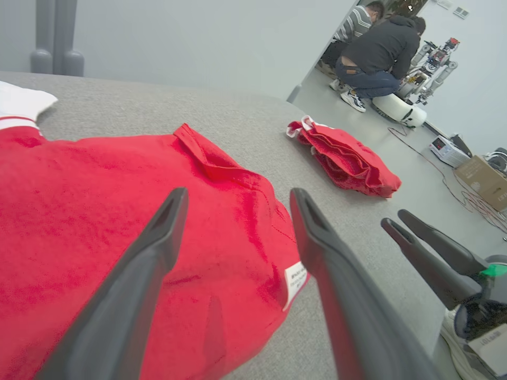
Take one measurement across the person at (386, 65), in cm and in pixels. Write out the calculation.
Actual size ≈ 52.6 cm
Endpoints: (364, 34), (400, 84)
Size in pixels = √((400 - 364)² + (84 - 34)²) = 62 px
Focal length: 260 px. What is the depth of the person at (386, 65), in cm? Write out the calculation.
Distance from the camera = focal length × actual size / size in pixels = 260 × 52.6 / 62 = 220.6 cm
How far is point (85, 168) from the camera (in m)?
0.15
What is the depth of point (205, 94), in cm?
42.3
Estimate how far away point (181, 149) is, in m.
0.25
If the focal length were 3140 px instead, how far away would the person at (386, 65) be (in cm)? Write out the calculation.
Distance from the camera = focal length × actual size / size in pixels = 3140 × 52.6 / 62 = 2663.9 cm
